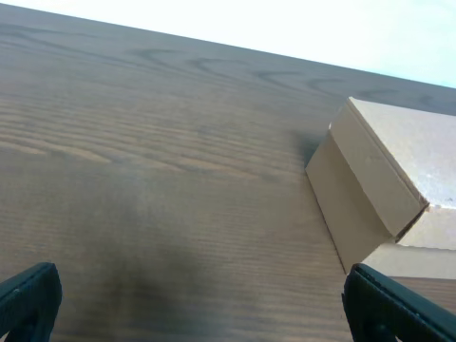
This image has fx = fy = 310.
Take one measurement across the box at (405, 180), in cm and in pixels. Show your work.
Real span ~ 15.7 cm
Edges: (401, 276), (409, 109)
Span in pixels = sqrt((409 - 401)**2 + (276 - 109)**2) = 167 px
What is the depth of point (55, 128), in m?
0.33
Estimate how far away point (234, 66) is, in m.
0.52
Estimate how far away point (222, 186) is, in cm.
31.8
